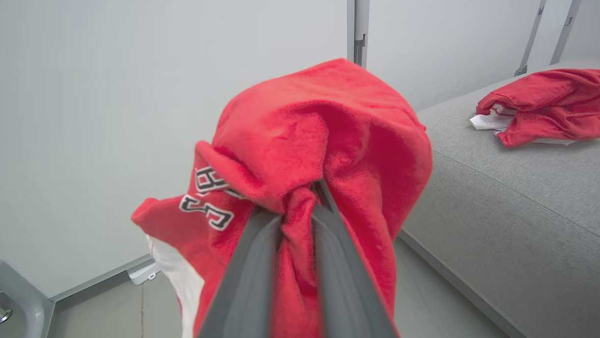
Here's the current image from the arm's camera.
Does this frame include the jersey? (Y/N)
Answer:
Y
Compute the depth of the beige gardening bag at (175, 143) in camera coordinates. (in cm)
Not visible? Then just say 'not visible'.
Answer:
not visible
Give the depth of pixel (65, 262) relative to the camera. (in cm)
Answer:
approximately 61.5 centimetres
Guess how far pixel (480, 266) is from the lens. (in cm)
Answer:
approximately 44.0 centimetres
